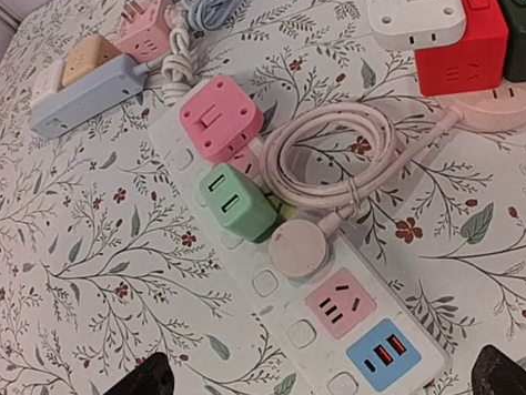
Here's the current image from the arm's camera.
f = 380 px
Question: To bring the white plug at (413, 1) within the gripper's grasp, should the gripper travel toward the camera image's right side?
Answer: yes

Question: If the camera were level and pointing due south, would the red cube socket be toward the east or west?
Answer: west

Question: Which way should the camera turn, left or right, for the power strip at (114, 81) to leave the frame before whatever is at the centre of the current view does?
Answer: right

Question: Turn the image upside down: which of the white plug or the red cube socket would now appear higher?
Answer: the red cube socket

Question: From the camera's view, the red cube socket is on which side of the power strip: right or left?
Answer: right

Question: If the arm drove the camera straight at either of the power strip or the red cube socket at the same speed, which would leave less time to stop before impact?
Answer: the red cube socket

